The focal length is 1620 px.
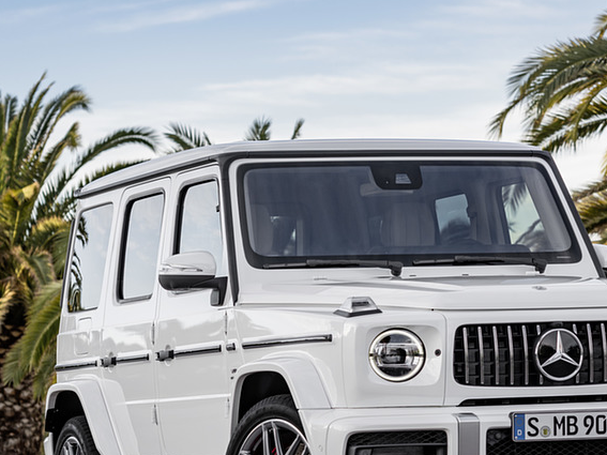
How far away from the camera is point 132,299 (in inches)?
389

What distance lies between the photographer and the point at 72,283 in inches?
431

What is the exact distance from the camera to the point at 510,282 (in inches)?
332

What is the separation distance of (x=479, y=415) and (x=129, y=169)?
3.46m

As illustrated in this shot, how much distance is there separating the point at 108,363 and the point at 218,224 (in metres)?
1.43

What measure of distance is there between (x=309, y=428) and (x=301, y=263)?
1378 millimetres

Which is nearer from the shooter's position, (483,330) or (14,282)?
(483,330)

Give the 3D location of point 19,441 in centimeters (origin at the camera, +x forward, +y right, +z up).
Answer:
(3123, -548, -414)

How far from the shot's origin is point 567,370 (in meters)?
7.82

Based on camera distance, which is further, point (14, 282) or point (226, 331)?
point (14, 282)

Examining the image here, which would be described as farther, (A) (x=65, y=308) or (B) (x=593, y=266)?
(A) (x=65, y=308)

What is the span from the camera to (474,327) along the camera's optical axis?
306 inches

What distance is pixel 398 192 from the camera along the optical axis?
9.15 m

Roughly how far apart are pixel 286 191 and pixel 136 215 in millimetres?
1424

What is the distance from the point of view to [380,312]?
774cm

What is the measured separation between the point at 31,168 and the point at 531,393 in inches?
927

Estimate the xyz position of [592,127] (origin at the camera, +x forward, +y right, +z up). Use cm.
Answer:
(2217, 397, 137)

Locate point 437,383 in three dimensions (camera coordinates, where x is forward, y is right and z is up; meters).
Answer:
(7.66, 0.64, -0.74)

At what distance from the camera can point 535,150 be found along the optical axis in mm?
9676

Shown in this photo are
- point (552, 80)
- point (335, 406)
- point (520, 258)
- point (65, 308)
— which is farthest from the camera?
point (552, 80)

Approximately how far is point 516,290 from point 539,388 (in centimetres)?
52

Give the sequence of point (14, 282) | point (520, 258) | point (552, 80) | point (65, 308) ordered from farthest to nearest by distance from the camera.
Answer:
point (14, 282) → point (552, 80) → point (65, 308) → point (520, 258)

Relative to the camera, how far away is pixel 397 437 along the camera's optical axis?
7.57m
